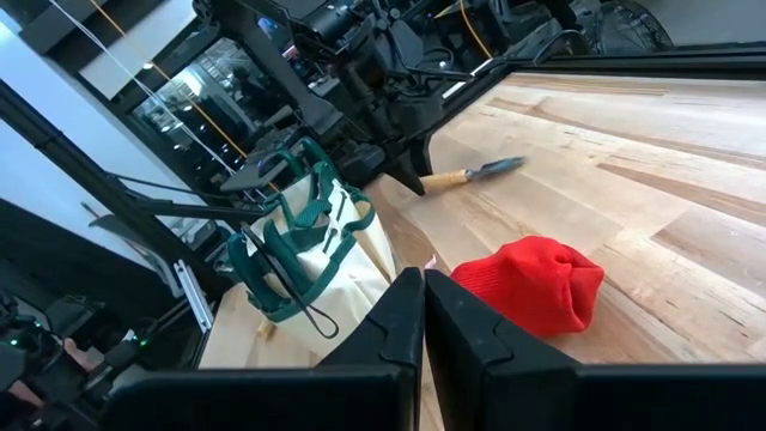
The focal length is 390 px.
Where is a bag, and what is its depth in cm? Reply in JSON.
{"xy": [317, 234], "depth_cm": 32.4}
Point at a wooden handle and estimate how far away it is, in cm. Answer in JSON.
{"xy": [437, 181], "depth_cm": 54.4}
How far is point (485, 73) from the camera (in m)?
0.780
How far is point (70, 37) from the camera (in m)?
3.109
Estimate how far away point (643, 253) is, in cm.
28.1
